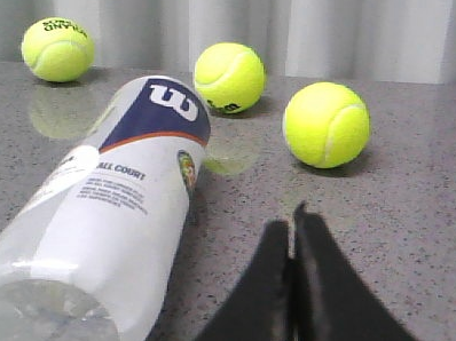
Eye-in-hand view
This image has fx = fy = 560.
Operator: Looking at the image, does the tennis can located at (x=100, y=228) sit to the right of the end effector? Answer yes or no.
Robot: No.
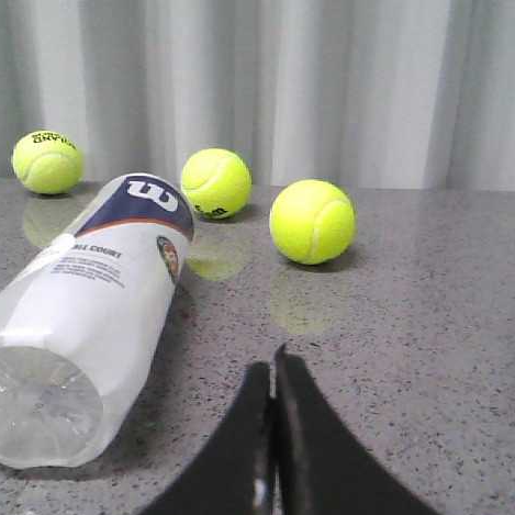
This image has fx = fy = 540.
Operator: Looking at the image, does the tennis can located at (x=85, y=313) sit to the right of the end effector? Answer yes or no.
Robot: No.
